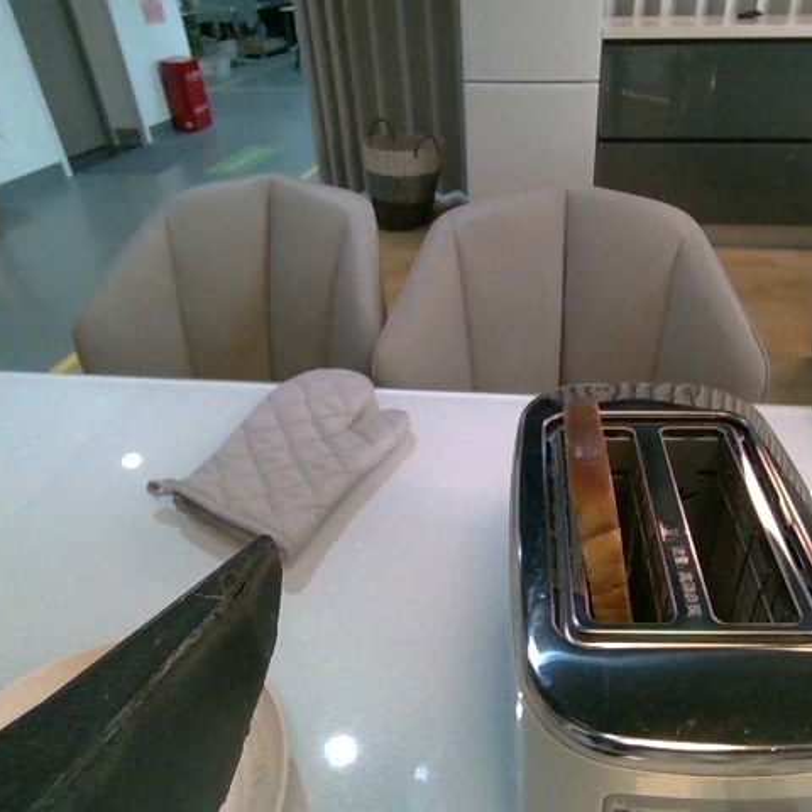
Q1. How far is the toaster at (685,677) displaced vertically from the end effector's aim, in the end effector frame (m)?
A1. 0.149 metres down

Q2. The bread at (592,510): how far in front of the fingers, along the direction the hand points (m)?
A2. ~0.169 metres

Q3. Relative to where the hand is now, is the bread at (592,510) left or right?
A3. Right

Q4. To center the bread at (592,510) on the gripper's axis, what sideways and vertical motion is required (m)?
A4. 0.034 metres right, 0.123 metres down

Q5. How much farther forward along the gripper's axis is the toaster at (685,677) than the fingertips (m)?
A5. ~0.098 metres

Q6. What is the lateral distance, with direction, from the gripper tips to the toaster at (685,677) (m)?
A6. 0.064 metres right

